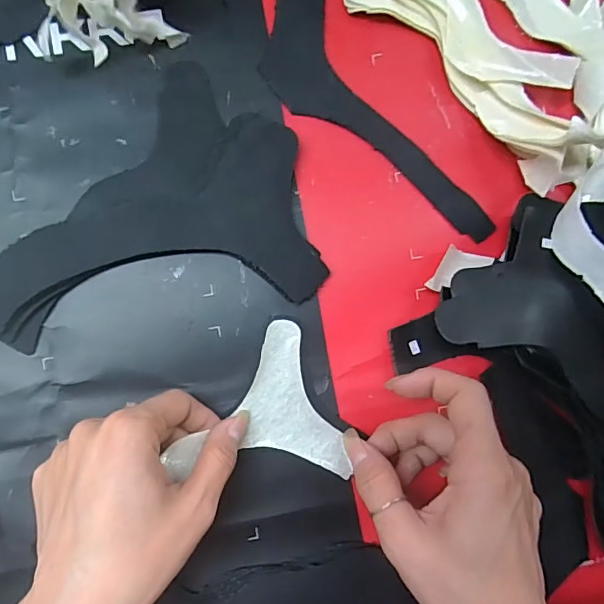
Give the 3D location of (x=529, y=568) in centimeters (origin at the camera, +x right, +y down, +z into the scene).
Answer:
(10.0, 11.7, 21.0)

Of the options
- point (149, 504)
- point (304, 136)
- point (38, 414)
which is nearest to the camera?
point (149, 504)

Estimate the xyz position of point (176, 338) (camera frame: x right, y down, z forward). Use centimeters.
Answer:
(-7.2, 2.1, 26.8)

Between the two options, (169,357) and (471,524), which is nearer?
(471,524)

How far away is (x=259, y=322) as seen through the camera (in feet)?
0.899

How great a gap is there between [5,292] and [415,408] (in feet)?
0.780

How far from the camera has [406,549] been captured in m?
0.218

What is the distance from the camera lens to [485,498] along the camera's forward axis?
0.686 feet

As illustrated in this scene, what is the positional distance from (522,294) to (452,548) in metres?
0.139

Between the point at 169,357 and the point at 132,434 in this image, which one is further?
the point at 169,357

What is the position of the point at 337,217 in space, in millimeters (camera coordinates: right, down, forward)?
(20, -49, 285)

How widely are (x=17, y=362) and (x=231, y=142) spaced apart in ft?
0.563

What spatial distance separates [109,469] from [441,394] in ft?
0.527

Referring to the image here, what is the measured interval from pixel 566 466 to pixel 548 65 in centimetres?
23.1

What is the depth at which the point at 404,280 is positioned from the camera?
0.289m

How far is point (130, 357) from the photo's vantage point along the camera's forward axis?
26.3 centimetres

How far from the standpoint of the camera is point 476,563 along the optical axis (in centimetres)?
20.3

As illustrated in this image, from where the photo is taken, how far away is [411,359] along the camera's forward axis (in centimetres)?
28.5

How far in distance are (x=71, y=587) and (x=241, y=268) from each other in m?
0.174

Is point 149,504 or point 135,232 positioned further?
point 135,232

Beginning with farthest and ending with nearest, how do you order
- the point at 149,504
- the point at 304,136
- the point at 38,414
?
the point at 304,136 > the point at 38,414 > the point at 149,504

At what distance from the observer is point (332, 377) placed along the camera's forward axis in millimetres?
281

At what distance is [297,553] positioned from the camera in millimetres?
265
